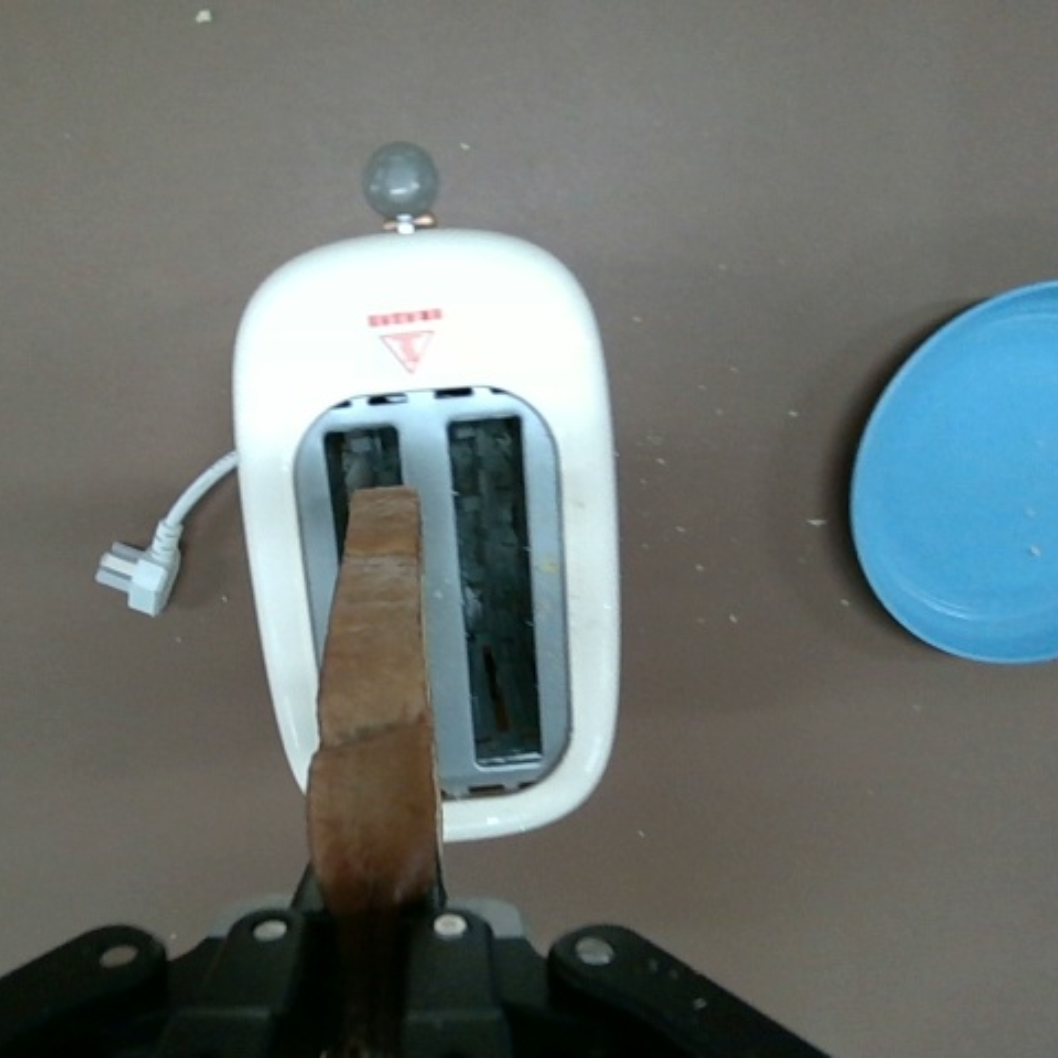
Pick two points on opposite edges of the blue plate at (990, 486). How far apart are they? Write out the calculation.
Real size ~ 18.9 cm
Edges: (990, 300), (990, 660)
Size in the image = 660 - 300 = 360 px
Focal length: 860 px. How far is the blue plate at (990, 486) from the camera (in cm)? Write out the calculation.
Depth = focal length * real size / size in the image = 860 * 18.9 / 360 = 45.1 cm
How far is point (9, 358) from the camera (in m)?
0.426
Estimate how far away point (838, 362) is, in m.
0.435
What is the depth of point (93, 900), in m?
0.505
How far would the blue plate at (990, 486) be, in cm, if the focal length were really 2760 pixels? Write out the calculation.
Depth = focal length * real size / size in the image = 2760 * 18.9 / 360 = 144.9 cm
